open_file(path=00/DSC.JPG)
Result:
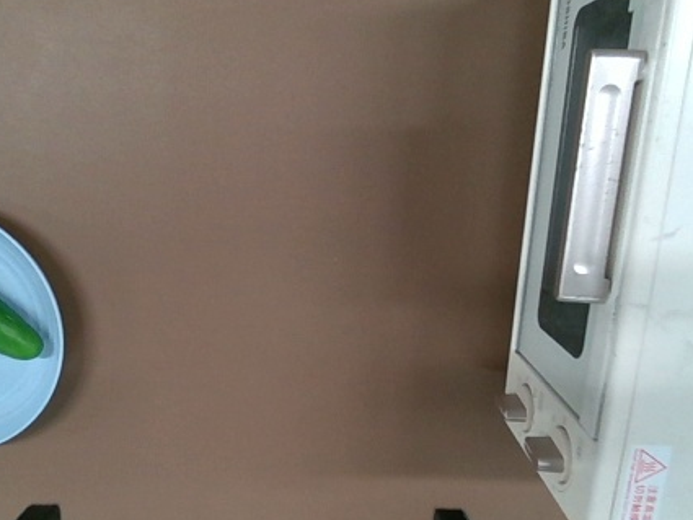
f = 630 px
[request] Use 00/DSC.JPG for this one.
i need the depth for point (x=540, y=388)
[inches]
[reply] 18.3 in
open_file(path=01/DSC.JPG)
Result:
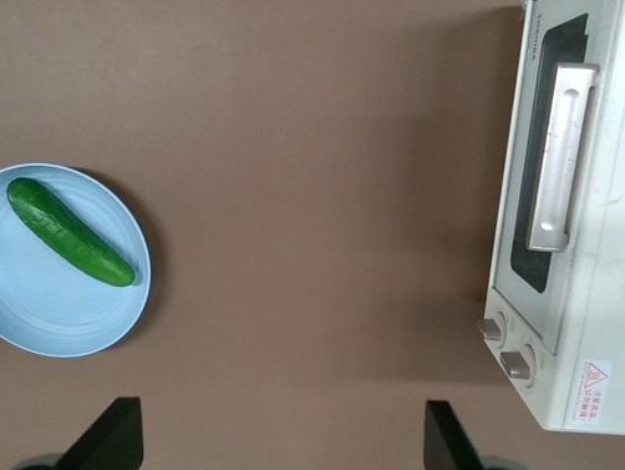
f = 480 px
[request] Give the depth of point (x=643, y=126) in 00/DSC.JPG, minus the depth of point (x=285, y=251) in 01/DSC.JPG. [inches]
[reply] -8.7 in
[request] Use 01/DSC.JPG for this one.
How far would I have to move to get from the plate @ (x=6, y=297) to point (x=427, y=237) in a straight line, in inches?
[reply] 19.6 in
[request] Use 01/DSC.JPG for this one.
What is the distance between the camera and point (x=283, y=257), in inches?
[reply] 22.1 in
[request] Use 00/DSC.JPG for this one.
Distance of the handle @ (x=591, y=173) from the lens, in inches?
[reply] 13.9 in
